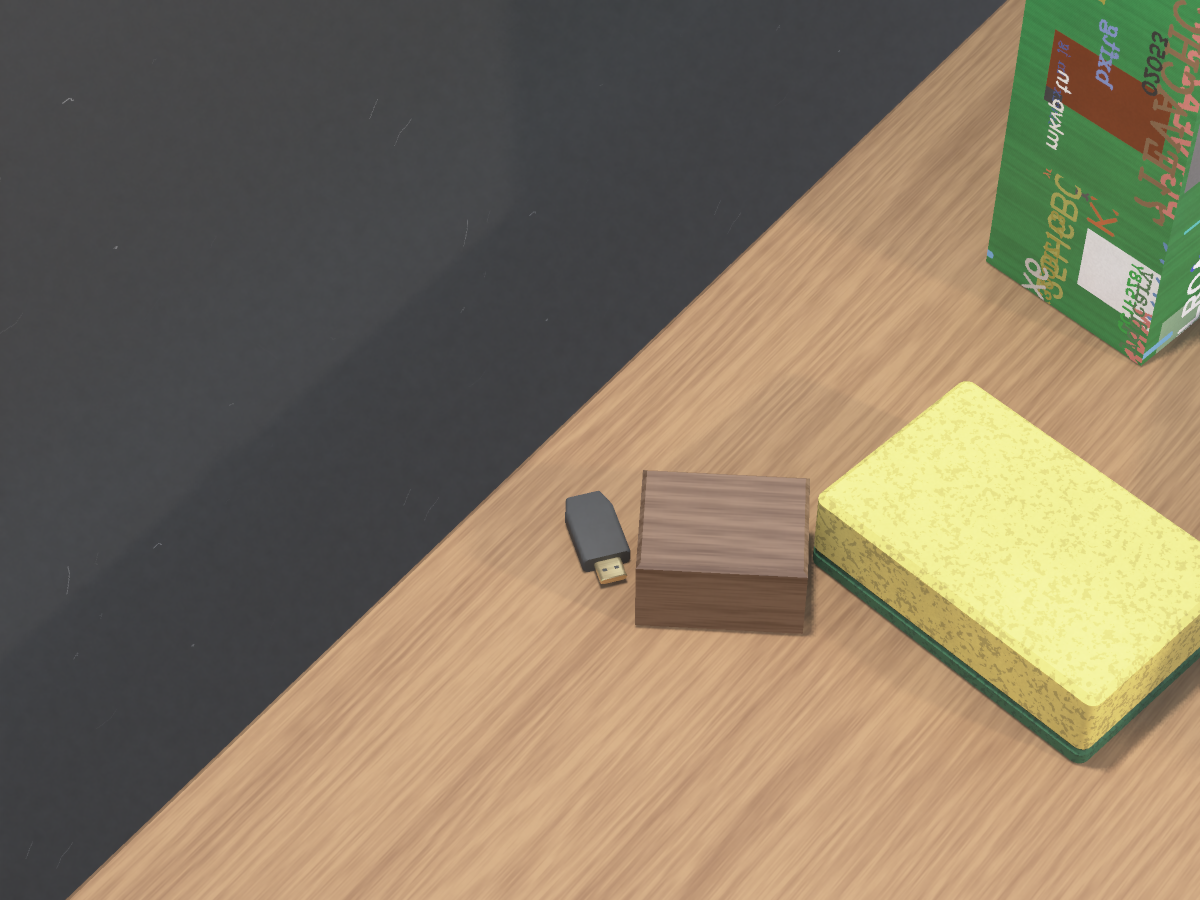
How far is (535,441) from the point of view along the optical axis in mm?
1090

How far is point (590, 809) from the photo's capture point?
0.751 meters

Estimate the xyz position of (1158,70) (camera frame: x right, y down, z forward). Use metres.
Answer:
(0.159, -0.108, 0.777)

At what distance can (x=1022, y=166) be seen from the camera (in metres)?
0.846

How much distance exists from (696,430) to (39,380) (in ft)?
0.653

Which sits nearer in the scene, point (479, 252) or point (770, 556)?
point (770, 556)

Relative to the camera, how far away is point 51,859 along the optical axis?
3.078 feet

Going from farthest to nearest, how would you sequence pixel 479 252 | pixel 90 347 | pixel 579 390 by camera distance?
1. pixel 579 390
2. pixel 479 252
3. pixel 90 347

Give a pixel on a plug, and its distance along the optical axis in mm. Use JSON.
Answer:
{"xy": [597, 536], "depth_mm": 805}

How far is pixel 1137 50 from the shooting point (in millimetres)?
779

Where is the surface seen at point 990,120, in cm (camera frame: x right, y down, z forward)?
(13.3, -11.3, 93.1)

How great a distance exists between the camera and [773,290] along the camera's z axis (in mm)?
879

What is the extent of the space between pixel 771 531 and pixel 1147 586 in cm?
10.6

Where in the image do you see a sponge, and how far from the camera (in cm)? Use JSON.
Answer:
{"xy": [1017, 568], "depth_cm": 76.6}

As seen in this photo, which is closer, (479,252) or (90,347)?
(90,347)

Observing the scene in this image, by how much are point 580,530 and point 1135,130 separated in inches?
7.91

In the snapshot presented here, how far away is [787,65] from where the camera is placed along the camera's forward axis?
3.645 ft

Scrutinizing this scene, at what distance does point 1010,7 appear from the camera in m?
0.969

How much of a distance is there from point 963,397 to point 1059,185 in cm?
8.0
